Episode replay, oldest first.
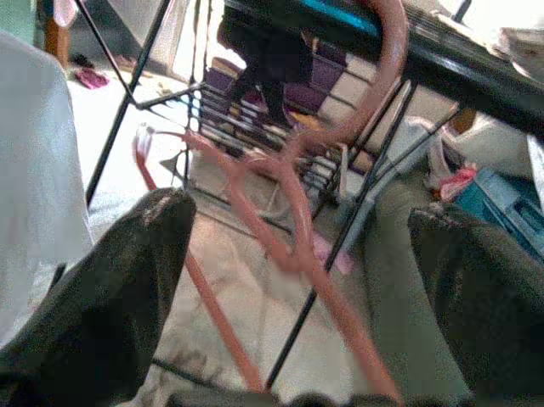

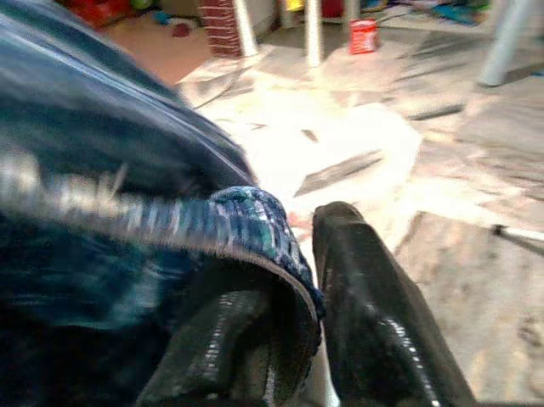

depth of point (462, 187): 104 cm
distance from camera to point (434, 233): 95 cm
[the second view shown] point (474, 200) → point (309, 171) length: 51 cm
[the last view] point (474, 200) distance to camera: 100 cm
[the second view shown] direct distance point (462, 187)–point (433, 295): 38 cm
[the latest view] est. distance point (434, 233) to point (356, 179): 29 cm
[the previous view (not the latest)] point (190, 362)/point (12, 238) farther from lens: point (190, 362)
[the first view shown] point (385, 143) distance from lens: 76 cm
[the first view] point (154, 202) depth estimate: 8 cm
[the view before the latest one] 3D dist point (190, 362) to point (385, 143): 70 cm
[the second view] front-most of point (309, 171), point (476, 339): point (476, 339)
